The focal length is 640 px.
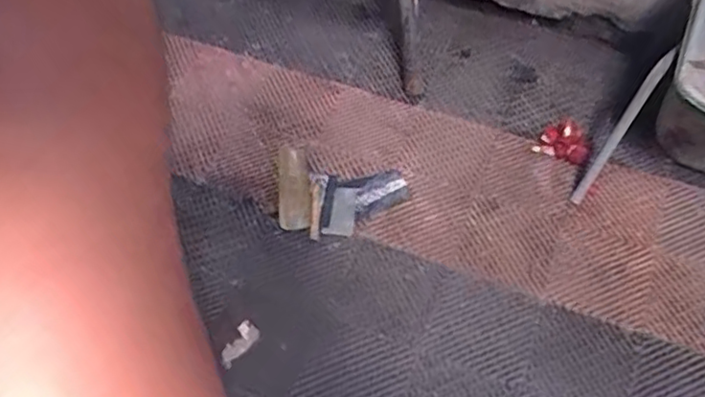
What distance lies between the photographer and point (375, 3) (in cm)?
158.0

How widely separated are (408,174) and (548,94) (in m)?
0.374

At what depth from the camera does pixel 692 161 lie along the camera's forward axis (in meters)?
1.372

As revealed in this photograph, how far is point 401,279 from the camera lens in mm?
1362

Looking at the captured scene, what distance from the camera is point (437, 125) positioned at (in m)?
1.502

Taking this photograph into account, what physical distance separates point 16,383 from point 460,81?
4.946 feet

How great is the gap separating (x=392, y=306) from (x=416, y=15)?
0.610 m

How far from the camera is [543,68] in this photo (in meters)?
1.516

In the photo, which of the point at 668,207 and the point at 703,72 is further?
the point at 668,207

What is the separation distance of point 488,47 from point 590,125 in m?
0.305

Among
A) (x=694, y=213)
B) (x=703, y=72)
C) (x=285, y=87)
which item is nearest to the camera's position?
(x=703, y=72)

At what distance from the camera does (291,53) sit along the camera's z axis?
1579 millimetres

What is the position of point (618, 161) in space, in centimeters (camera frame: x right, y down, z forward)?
(60.8, -8.4, 147.1)

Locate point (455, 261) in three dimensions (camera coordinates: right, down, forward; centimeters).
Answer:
(22.0, 13.4, 137.4)

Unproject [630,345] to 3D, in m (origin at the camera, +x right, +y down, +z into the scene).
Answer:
(0.543, 0.287, 1.255)

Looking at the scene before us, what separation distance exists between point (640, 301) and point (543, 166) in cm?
35.8

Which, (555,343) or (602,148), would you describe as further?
(602,148)

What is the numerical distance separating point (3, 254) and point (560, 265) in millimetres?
1320

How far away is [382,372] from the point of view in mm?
1256

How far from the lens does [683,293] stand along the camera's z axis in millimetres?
1298

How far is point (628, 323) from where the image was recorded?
4.196ft

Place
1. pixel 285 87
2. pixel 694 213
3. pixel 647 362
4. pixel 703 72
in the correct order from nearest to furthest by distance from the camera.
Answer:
pixel 703 72 → pixel 647 362 → pixel 694 213 → pixel 285 87
